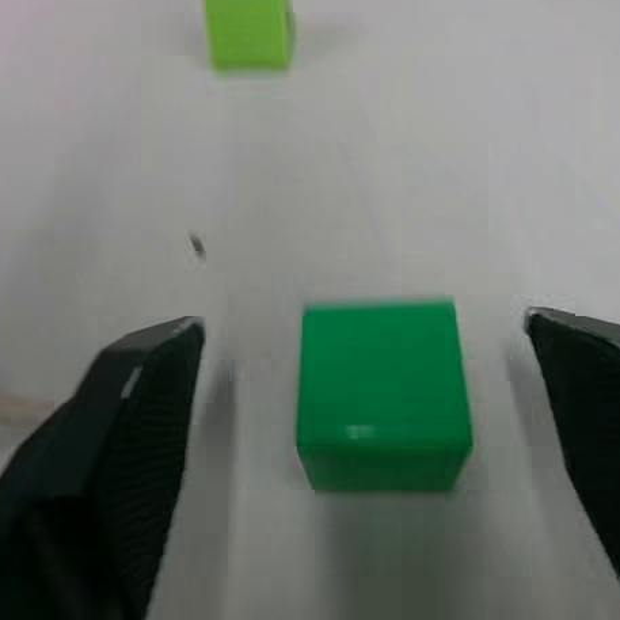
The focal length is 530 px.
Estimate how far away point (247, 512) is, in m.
0.110
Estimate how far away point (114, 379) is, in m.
0.069
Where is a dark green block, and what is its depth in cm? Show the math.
Pixel: (383, 394)
Endpoints: (297, 396), (467, 396)
Size in the image = 467 − 297 = 170 px
Actual size ≈ 2.9 cm
Distance = focal length × actual size ÷ size in the image = 530 × 2.9 ÷ 170 = 9.0 cm
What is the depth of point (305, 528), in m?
0.107
